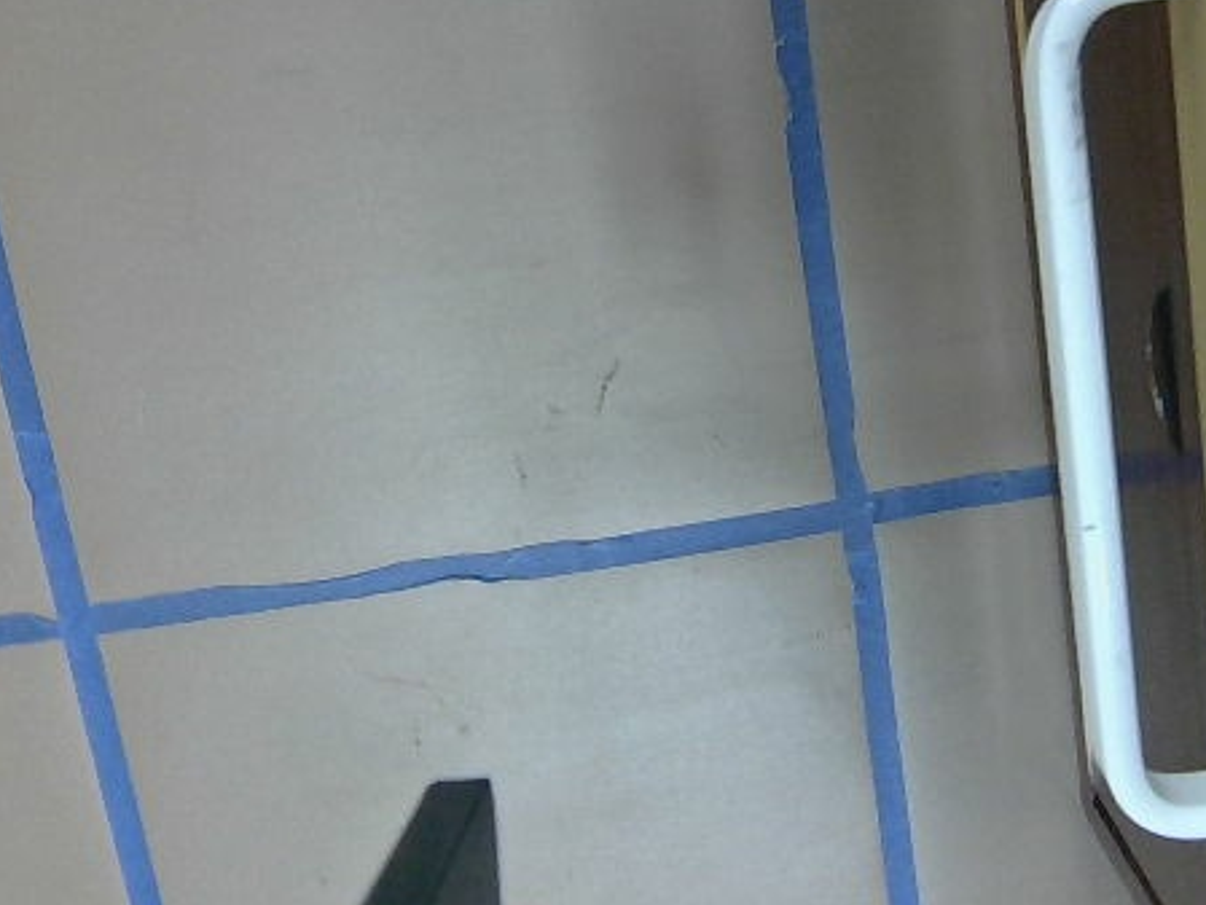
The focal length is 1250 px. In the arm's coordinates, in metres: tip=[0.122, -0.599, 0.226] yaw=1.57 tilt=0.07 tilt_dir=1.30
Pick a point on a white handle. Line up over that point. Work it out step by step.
White handle: at (1204, 804)
Spot straight below the gripper: (771, 443)
Error right in the image ≈ 0.072 m
Error up in the image ≈ -0.039 m
Image right, in the arm's axes = (cos(yaw), sin(yaw)) = (cos(1.57), sin(1.57)) = (0.001, 1.000)
Image up, in the arm's axes = (-sin(yaw), cos(yaw)) = (-1.000, 0.001)
Move = error right * image right + error up * image up = 0.072 * (0.001, 1.000) + (-0.039) * (-1.000, 0.001) = (0.039, 0.072) m
Goal = tip + move = (0.122, -0.599) + (0.039, 0.072) = (0.161, -0.527) m
Distance to move = sqrt(0.039^2 + 0.072^2) = 0.082 m
Lined up already (within 0.02 m)? 0.082 >= 0.02, so no
